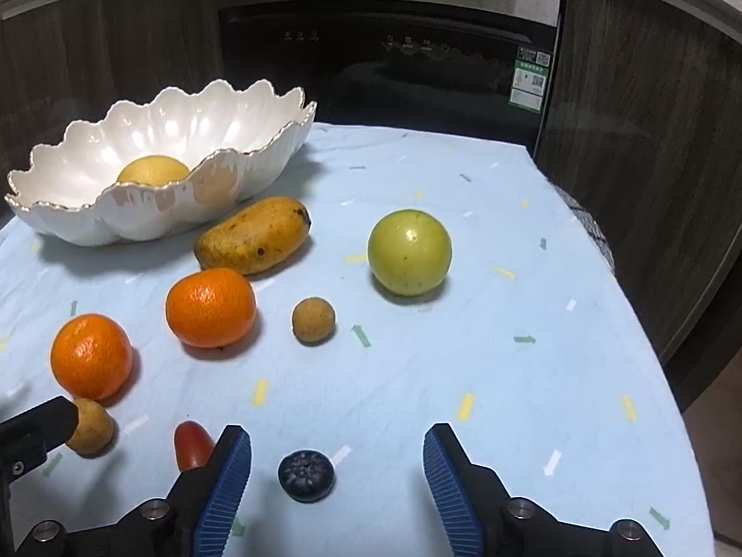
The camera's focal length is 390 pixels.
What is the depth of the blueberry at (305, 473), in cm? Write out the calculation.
Real span ≈ 2.1 cm
Edge pixels: (293, 452), (321, 500)
Span in pixels = √((321 − 293)² + (500 − 452)²) = 56 px
Depth = focal length × real span / span in pixels = 390 × 2.1 / 56 = 14.6 cm
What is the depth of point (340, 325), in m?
0.21
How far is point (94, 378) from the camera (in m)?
0.16
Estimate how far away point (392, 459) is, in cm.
15.6
